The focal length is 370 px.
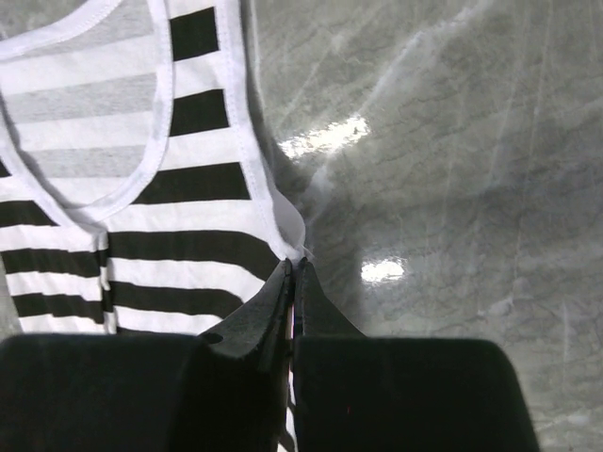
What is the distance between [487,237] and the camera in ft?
0.55

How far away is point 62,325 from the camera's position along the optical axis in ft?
0.97

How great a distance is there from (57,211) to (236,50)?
0.18 meters

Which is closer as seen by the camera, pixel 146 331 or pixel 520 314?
pixel 520 314

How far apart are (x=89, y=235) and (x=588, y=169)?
0.28 meters

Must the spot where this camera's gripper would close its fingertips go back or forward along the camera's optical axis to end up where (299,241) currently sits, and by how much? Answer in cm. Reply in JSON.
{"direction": "forward", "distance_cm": 4.8}

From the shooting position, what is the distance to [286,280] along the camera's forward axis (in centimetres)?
11.9

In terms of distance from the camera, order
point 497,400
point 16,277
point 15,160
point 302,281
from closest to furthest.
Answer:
point 497,400, point 302,281, point 15,160, point 16,277

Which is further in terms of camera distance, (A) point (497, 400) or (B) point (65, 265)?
(B) point (65, 265)

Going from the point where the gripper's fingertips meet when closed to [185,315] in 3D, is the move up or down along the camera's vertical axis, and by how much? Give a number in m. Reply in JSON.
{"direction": "down", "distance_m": 0.043}

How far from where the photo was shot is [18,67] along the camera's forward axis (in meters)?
0.24

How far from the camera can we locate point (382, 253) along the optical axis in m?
0.19

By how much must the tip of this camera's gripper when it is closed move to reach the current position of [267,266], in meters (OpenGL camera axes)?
(-0.018, -0.005, -0.059)

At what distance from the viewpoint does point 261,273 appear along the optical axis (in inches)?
8.31

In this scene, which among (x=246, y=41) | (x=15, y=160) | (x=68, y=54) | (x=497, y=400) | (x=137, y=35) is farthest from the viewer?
(x=15, y=160)

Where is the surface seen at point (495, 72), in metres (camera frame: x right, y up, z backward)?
(0.075, 0.061, -0.148)

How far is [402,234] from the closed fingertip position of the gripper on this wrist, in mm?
62

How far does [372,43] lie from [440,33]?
0.092 feet

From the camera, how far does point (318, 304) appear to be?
0.318 ft

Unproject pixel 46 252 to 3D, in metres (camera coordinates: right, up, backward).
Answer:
(-0.199, -0.022, -0.278)

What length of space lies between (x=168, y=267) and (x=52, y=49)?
0.503 ft

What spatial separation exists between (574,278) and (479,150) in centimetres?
7.0

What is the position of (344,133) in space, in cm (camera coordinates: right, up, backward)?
(1.7, 4.4, -17.7)

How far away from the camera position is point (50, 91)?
238 mm

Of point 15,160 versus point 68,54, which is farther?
point 15,160

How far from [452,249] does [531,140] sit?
2.24 inches

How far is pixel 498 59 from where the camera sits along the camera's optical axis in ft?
0.48
